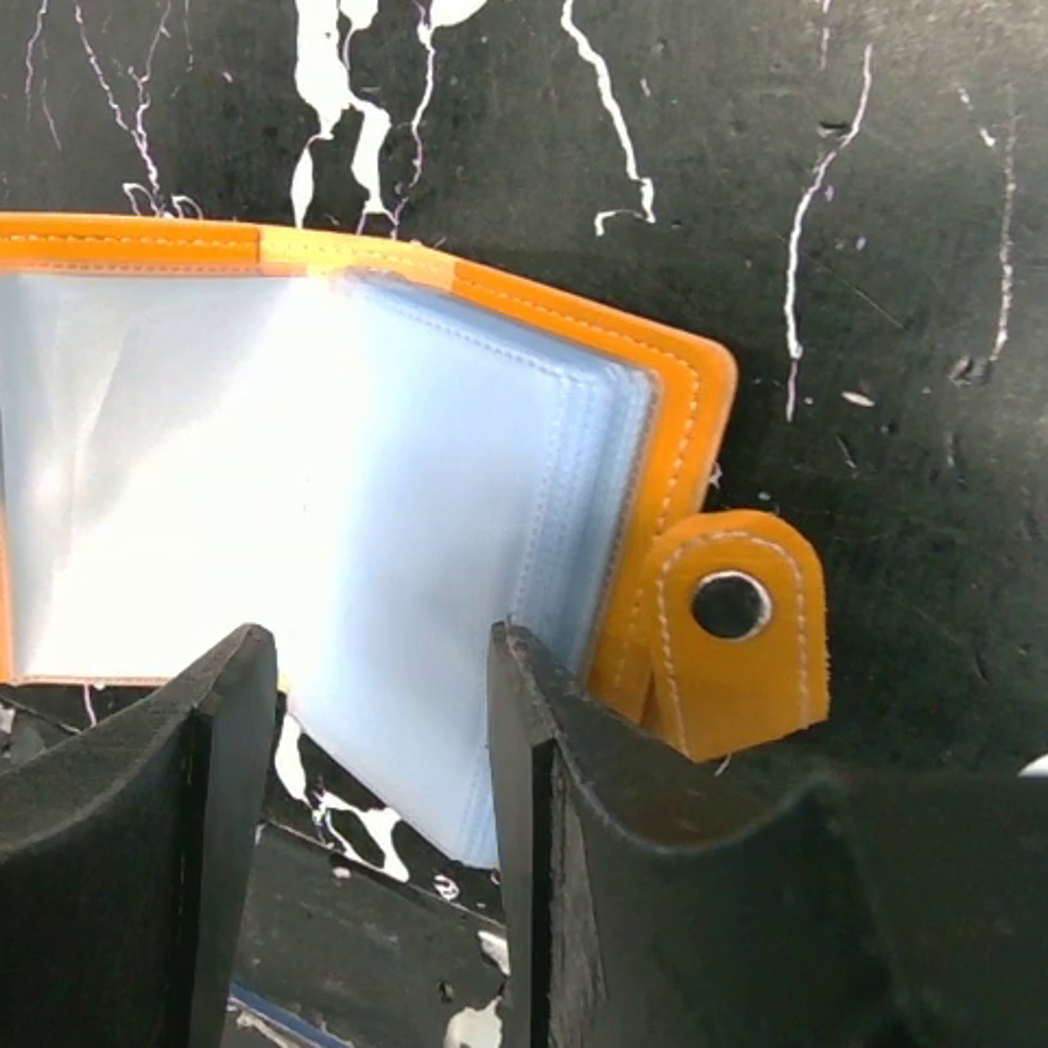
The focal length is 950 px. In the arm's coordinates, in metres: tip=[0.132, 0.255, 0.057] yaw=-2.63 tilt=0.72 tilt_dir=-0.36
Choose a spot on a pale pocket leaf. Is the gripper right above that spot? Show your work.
Pale pocket leaf: at (413, 723)
Going straight down, the gripper lands at: (417, 613)
Gap right in the picture ~ -0.001 m
Gap up in the picture ~ -0.021 m
Picture right, in the arm's axes = (cos(yaw), sin(yaw)) = (cos(-2.63), sin(-2.63)) = (-0.872, -0.490)
Picture up, in the arm's axes = (-sin(yaw), cos(yaw)) = (0.490, -0.872)
Move = gap right * picture right + gap up * picture up = -0.001 * (-0.872, -0.490) + (-0.021) * (0.490, -0.872) = (-0.009, 0.019) m
Target = tip + move = (0.132, 0.255) + (-0.009, 0.019) = (0.123, 0.274) m
Length of the move = sqrt((-0.009)**2 + 0.019**2) = 0.021 m
Lined up (within 0.02 m)? 0.021 >= 0.02, so no
